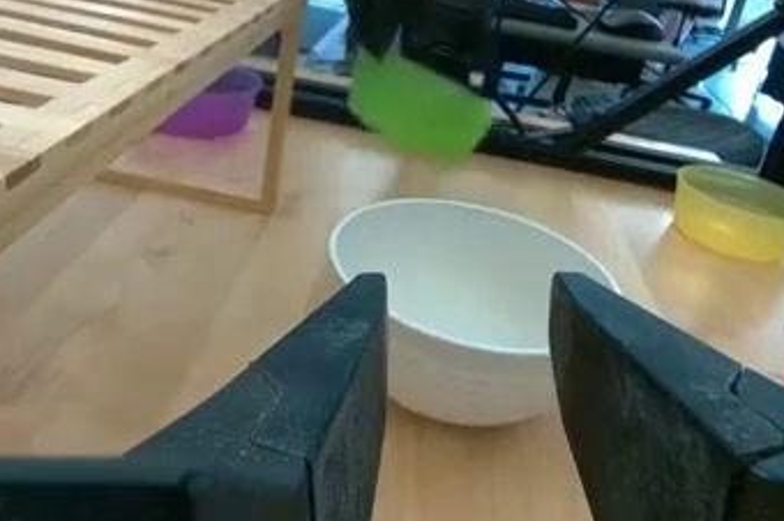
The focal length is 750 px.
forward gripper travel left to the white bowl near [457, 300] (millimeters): 275
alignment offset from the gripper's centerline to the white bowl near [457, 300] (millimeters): right: 18, down: 147
